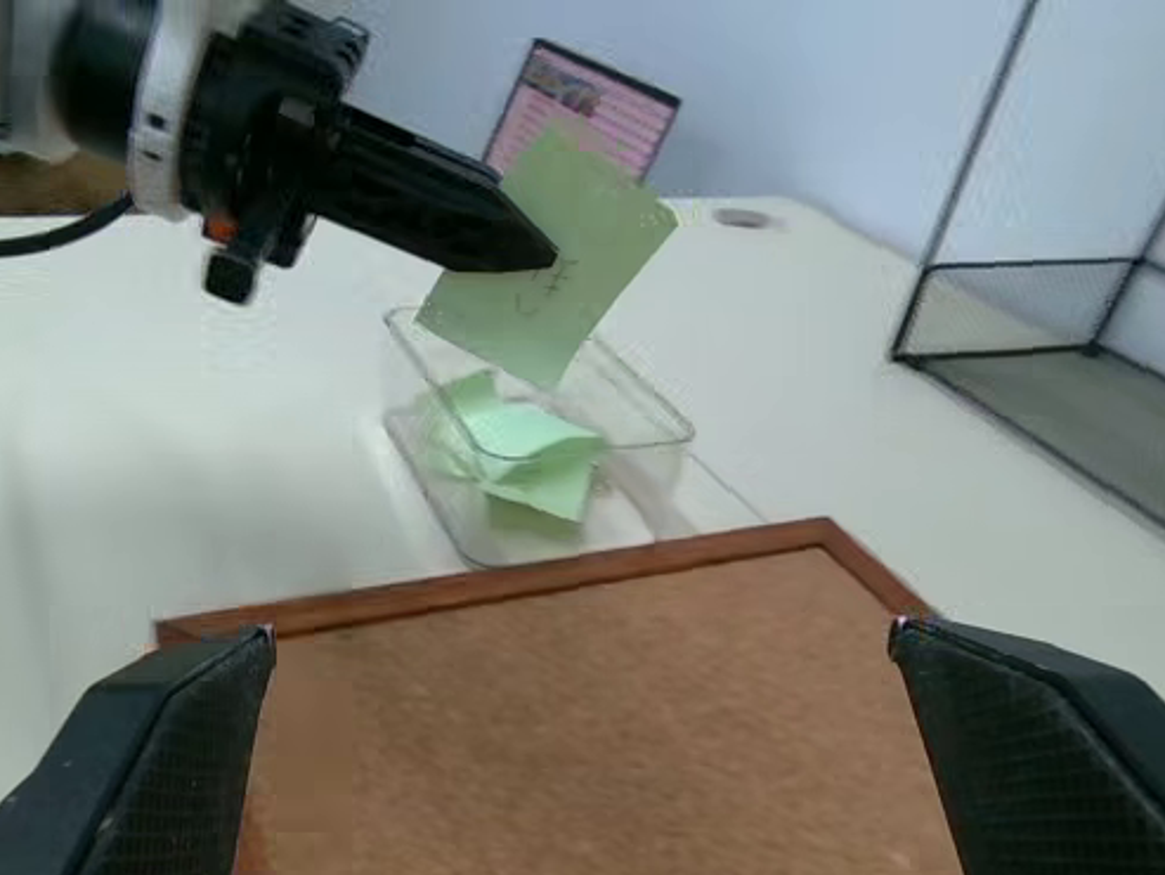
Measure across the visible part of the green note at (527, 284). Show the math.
Actual size ≈ 6.9 cm
Opposite edges: (477, 353), (617, 165)
Size in the image = √((617 − 477)² + (353 − 165)²) = 234 px
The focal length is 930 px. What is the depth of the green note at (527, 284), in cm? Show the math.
Distance = focal length × actual size / size in the image = 930 × 6.9 / 234 = 27.4 cm
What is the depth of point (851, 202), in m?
0.773
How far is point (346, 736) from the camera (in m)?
0.283
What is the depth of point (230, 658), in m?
0.090
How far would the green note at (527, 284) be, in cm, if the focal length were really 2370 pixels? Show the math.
Distance = focal length × actual size / size in the image = 2370 × 6.9 / 234 = 69.9 cm
